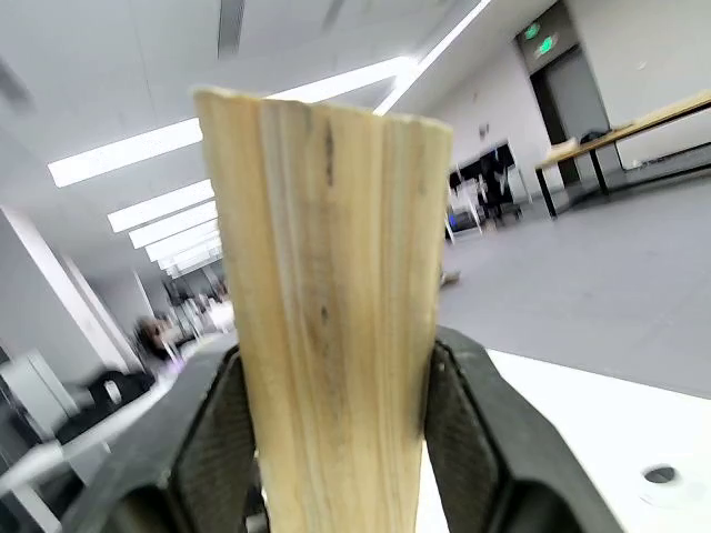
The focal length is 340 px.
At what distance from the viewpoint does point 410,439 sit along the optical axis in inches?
3.27

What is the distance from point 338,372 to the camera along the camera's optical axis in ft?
0.237

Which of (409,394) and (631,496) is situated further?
(631,496)

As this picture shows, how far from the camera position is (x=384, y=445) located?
81mm

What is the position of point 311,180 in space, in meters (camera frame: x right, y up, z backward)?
(-0.007, 0.021, -0.061)

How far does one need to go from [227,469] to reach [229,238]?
0.151ft

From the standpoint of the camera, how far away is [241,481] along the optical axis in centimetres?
7.4

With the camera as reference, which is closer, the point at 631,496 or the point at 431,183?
the point at 431,183

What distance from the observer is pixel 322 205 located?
0.062m

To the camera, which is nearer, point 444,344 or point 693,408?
point 444,344

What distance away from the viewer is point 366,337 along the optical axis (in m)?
0.070

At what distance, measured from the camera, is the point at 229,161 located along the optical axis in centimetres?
6.0

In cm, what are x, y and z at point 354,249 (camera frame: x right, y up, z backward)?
(0.1, 0.9, -6.5)

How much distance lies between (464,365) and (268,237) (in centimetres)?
4.7

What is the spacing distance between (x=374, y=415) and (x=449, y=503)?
0.023 meters

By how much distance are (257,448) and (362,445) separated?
1.03 inches

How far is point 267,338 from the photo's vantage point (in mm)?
70

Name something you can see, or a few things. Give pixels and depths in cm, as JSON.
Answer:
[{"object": "pale-lit wooden leg", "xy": [334, 312], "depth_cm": 6.8}]
